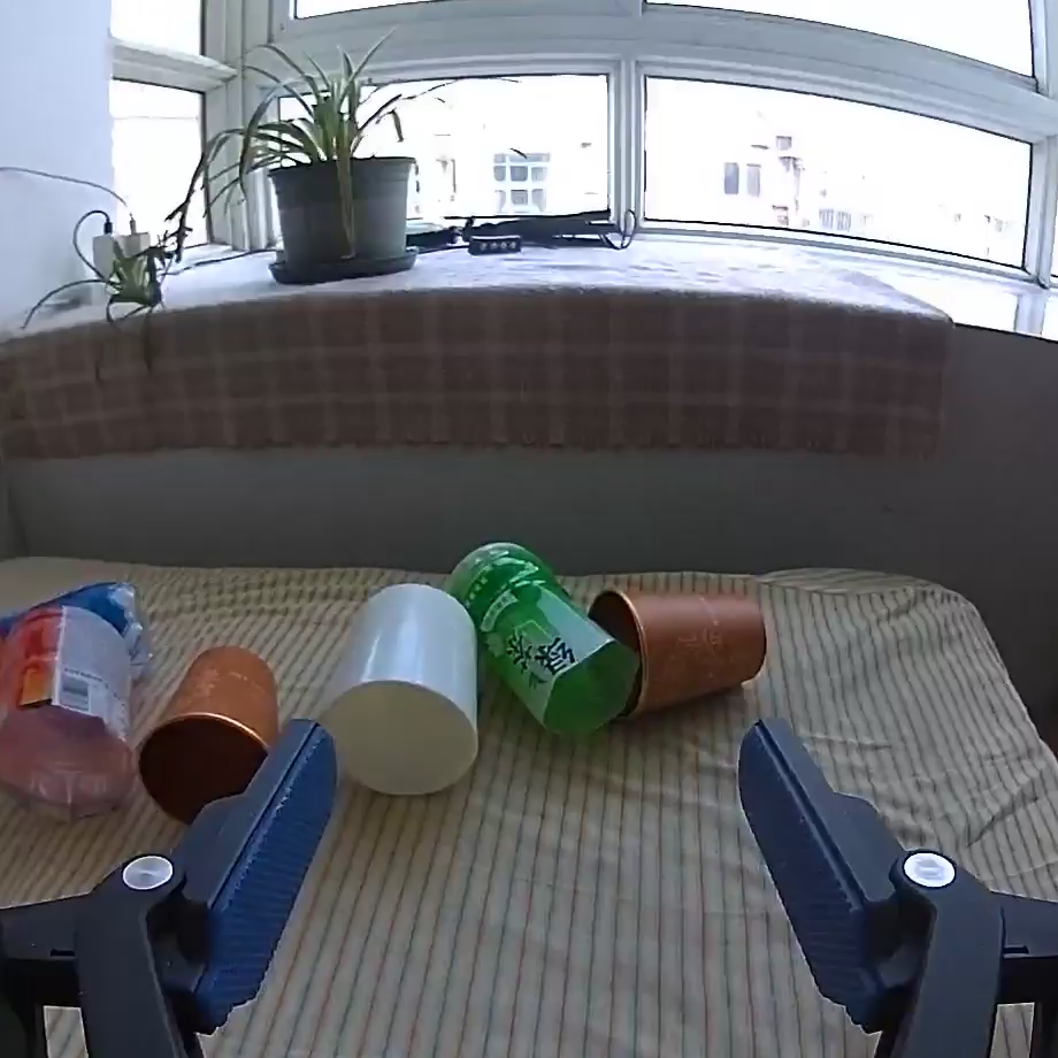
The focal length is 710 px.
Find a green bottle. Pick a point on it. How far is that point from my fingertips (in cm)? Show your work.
Where the fingertips would meet: pixel (544, 741), depth ≈ 12.9 cm
Green bottle: pixel (567, 669), depth ≈ 33.2 cm
Forward = object depth - fingertip depth = 33.2 - 12.9 = 20.3 cm
Right of the fingertips ≈ 1.3 cm
Down from the fingertips ≈ 2.2 cm
Straight-line distance = √(forward² + right² + down²) = √(20.3² + 1.3² + 2.2²) = 20.5 cm
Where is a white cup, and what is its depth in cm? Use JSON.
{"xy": [401, 690], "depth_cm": 29.8}
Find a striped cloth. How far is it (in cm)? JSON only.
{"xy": [542, 1017], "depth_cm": 22.5}
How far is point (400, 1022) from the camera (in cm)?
22.0
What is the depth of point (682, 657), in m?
0.35
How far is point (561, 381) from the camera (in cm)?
54.5
